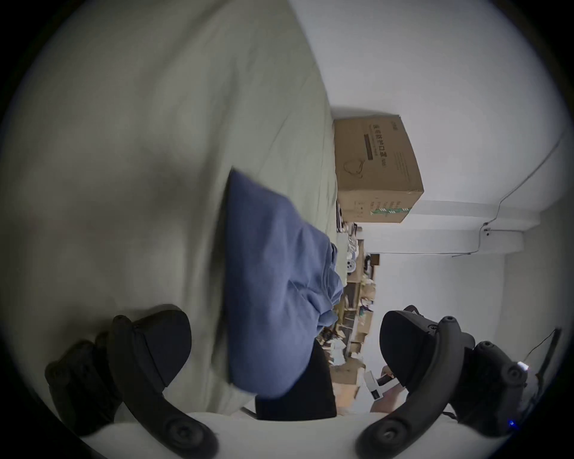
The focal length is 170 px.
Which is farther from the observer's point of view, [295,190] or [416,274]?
[416,274]

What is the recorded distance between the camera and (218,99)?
3.61 inches

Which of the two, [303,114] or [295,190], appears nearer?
[295,190]

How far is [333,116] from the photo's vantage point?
0.997m

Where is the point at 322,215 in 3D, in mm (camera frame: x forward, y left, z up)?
(443, -94, 38)

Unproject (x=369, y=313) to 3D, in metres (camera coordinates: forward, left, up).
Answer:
(2.172, -1.245, -1.258)

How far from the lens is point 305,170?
29.3cm

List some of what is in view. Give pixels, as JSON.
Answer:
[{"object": "shirt", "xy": [272, 278]}]

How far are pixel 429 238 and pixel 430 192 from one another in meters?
1.211

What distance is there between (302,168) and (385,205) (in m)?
0.865

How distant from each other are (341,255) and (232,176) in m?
0.787

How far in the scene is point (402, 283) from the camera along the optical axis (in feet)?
7.993

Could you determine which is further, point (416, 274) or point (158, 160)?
point (416, 274)

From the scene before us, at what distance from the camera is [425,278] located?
7.570 feet

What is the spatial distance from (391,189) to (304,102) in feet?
2.234

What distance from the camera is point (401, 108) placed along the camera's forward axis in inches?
30.23

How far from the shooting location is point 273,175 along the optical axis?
178 mm

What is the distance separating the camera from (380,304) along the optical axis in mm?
2483
